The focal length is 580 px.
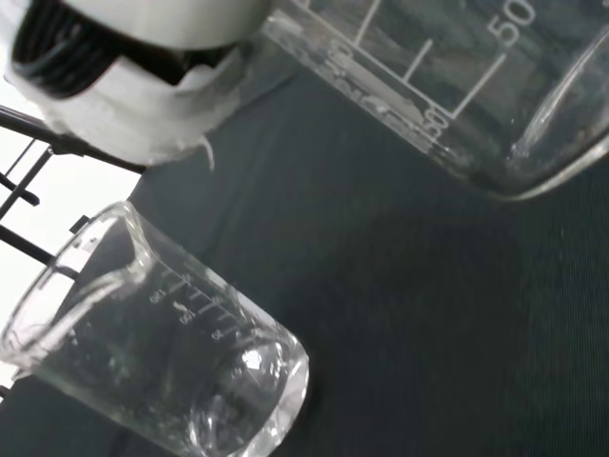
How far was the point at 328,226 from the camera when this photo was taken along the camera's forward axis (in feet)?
1.01

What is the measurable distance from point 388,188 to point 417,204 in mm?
28

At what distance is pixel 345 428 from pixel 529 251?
89 mm

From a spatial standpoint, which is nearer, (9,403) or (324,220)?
(324,220)

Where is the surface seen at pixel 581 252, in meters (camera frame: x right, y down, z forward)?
(0.088, 0.008, 0.188)

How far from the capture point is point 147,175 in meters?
0.64

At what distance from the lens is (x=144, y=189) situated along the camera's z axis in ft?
1.99

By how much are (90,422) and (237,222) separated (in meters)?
0.15

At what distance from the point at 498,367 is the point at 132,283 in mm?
118

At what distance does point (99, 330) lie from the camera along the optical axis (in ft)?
0.61

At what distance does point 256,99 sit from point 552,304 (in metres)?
0.41

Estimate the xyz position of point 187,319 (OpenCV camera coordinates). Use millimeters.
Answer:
(-42, 31, 203)

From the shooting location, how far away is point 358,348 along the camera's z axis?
0.751 feet

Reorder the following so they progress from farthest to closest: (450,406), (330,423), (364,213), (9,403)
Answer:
1. (9,403)
2. (364,213)
3. (330,423)
4. (450,406)

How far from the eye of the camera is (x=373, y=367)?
218mm

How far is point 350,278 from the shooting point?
26.3 centimetres

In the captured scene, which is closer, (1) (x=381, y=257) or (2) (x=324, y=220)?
(1) (x=381, y=257)

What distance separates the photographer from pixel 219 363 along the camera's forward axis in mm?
212

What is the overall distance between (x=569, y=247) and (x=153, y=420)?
0.500 feet

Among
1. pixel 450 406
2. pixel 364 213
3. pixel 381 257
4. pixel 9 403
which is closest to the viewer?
pixel 450 406

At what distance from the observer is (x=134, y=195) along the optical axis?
62.1 cm

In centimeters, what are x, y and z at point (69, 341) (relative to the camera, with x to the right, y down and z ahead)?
(-7.6, 3.6, 18.7)

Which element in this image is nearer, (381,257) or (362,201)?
(381,257)
